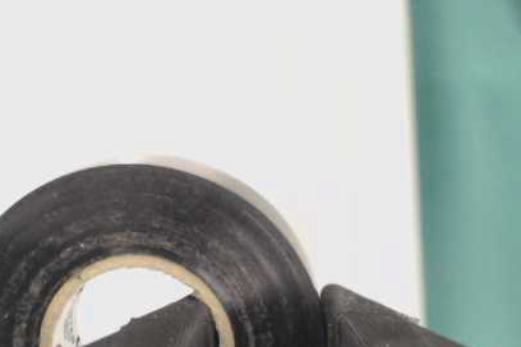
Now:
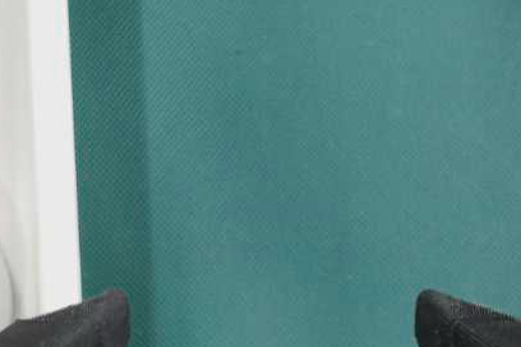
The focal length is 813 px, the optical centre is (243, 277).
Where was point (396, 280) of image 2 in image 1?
out of view
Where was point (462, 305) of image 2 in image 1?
on the gripper
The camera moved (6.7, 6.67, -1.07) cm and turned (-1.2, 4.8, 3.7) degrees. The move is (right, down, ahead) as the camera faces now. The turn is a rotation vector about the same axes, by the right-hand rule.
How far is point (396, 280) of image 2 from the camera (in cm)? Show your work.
In image 1: out of view, so can't triangulate
Depth by eye ≈ 23.7 cm
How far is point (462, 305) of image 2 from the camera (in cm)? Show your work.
In image 1: it moves with the camera, so can't triangulate
Depth by eye ≈ 14.7 cm
